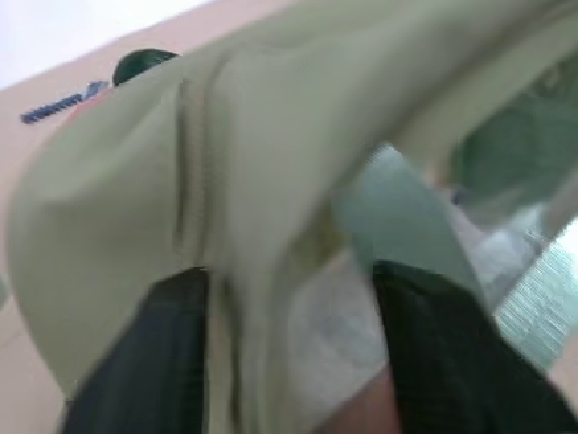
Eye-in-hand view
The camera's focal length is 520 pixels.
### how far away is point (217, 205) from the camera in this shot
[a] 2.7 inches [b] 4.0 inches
b

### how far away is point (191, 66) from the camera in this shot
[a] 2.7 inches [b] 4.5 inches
b

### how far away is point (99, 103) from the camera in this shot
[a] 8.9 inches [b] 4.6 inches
b

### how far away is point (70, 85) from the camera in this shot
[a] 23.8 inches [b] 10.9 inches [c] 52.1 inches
a

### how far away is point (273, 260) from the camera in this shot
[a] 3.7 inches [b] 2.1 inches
a

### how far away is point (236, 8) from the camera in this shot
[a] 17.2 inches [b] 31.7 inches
b

